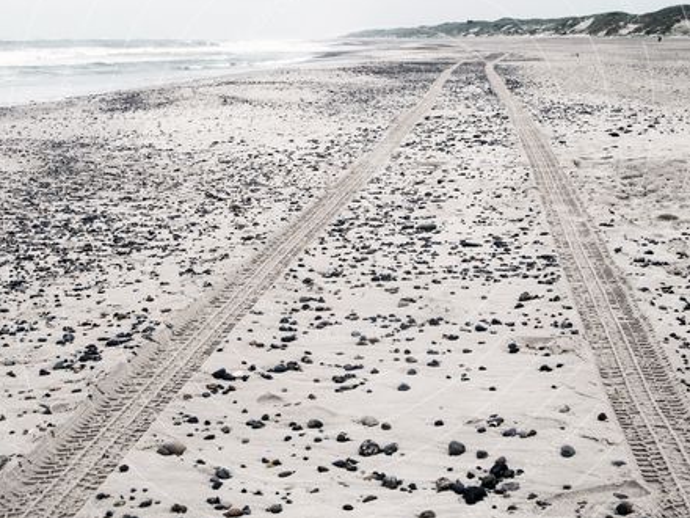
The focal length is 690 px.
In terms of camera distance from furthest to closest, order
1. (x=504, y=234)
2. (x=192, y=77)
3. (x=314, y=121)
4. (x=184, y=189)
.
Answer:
(x=192, y=77), (x=314, y=121), (x=184, y=189), (x=504, y=234)

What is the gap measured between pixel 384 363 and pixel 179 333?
2.78m

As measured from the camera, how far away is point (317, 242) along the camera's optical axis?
507 inches

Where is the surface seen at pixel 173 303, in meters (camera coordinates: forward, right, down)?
(10.14, -2.47, 0.63)

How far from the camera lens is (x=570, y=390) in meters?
7.36

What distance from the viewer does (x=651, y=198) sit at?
14641 mm

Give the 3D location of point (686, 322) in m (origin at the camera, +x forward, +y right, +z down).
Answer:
(8.75, 4.38, 0.81)

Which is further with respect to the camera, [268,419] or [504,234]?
[504,234]

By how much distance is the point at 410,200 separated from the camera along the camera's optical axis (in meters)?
15.7

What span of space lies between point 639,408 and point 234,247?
25.7ft

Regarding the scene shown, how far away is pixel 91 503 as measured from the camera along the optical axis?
19.5 ft

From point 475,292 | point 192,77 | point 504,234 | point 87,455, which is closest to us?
point 87,455

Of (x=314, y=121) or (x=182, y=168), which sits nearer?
(x=182, y=168)

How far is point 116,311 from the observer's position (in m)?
9.89

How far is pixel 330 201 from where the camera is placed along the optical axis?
15722mm

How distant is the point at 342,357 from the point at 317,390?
86cm

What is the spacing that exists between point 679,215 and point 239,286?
877 centimetres

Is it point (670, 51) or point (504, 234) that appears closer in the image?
point (504, 234)

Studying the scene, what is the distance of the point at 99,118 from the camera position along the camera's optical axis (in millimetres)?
30316

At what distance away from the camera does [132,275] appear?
447 inches

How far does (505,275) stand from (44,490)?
7.11 metres

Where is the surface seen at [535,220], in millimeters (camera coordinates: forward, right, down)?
(13567, 3796, -773)

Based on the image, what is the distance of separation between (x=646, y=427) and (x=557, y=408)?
2.81 ft
